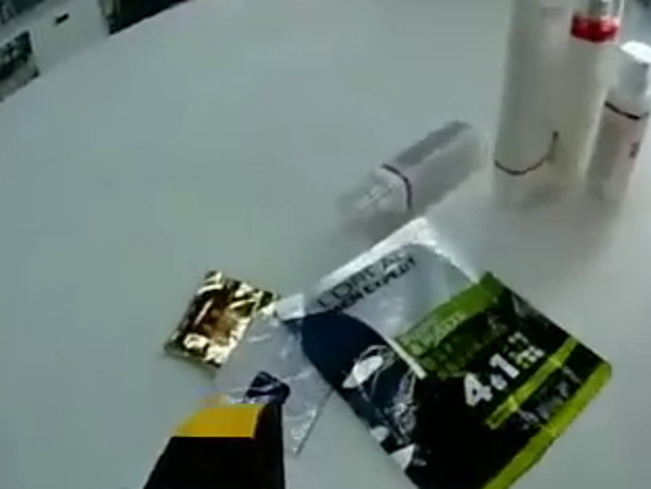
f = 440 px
Let me know whether pixel (x=344, y=333) is farther from the camera than 300 mm. -> no
distance from camera to pixel (x=649, y=215)? Answer in a sentence. -> The range from the camera to pixel (x=649, y=215) is 261 mm.
What's the camera's distance to pixel (x=356, y=138)? Answer in a sentence. -> Relative to the camera, pixel (x=356, y=138) sits at a depth of 383 mm.
What is the distance between the camera and pixel (x=277, y=179)? Answer in a sentence. -> The depth of pixel (x=277, y=179) is 361 mm.
